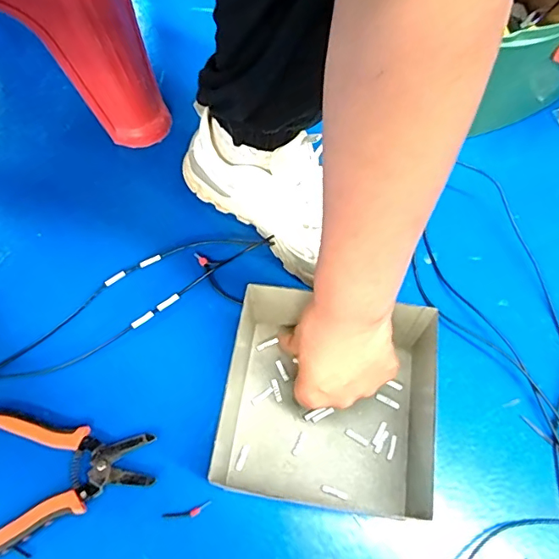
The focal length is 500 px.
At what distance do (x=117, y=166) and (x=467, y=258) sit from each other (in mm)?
404

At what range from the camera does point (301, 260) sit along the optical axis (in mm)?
472

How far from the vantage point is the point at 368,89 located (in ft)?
0.717

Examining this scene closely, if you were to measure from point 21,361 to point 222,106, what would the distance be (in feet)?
0.984

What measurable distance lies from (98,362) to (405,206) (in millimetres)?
336

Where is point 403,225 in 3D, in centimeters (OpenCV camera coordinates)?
(6.8, -2.9, 27.0)

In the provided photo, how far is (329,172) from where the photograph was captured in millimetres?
280

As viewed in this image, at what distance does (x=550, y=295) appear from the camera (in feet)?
1.576

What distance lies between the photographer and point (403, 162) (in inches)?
9.34

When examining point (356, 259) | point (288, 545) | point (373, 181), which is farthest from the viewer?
point (288, 545)

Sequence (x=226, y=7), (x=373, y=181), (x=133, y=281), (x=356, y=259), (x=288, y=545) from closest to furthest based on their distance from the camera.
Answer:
(x=373, y=181)
(x=356, y=259)
(x=226, y=7)
(x=288, y=545)
(x=133, y=281)

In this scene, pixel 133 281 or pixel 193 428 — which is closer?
pixel 193 428

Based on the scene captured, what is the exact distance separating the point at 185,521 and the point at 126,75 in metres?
0.430

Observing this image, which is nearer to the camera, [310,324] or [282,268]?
[310,324]

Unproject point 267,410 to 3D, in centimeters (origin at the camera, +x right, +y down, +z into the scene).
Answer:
(-1.1, 11.7, 44.5)

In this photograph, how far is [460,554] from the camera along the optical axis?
15.45 inches

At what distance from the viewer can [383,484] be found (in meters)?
0.413

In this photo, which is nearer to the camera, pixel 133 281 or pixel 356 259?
pixel 356 259

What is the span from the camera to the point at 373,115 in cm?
22.5

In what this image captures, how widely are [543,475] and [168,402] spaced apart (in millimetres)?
327

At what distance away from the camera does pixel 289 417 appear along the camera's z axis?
44.0 cm

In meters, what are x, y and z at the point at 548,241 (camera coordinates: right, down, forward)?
(0.275, -0.039, 0.507)

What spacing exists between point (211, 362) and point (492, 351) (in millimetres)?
261
